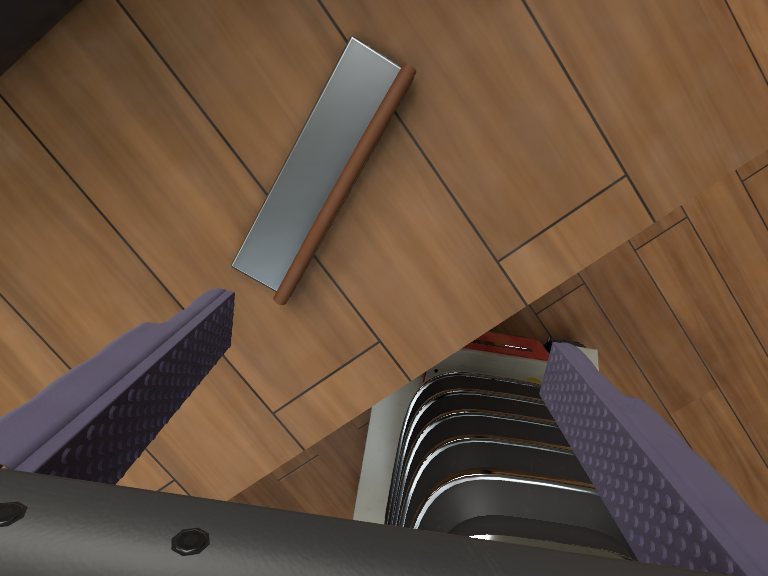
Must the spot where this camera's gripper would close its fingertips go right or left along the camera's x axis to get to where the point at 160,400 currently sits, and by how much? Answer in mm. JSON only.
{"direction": "left", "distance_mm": 65}

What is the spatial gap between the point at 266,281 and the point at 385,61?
21.1cm

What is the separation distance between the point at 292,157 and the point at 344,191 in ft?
0.201

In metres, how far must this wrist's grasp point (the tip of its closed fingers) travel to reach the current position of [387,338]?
0.268

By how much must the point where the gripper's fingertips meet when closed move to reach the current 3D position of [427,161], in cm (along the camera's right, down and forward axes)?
(3.4, -13.1, 22.4)

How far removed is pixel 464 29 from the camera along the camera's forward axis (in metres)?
0.404

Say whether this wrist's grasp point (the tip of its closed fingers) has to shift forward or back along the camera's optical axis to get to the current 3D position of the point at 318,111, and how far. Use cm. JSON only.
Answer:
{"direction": "forward", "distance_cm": 20.8}

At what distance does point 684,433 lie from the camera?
1.356 metres

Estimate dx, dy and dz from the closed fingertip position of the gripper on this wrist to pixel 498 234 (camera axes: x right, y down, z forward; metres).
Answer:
(0.098, -0.070, 0.239)

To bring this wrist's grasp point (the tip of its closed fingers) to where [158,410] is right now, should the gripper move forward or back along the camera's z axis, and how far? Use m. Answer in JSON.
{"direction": "back", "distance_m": 0.066}

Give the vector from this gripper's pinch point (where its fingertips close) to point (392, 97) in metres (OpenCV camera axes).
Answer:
(0.004, -0.169, 0.182)

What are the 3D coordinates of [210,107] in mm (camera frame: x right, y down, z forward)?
(-145, -151, 424)

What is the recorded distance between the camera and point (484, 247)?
0.449 meters

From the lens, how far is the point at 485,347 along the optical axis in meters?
1.100

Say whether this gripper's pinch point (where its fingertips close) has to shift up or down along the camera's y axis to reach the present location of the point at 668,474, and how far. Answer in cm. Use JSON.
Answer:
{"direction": "down", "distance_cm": 2.2}

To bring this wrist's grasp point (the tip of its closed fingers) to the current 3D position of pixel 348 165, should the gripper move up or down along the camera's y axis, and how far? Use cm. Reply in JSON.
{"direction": "up", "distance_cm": 11.9}

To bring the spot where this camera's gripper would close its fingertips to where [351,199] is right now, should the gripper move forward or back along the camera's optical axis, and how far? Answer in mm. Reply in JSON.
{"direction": "forward", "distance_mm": 234}

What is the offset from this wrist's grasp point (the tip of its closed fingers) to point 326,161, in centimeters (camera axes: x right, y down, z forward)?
(-5.1, -12.9, 21.8)

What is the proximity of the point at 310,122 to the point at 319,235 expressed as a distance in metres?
0.095

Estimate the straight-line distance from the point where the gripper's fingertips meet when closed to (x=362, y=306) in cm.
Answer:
26.0
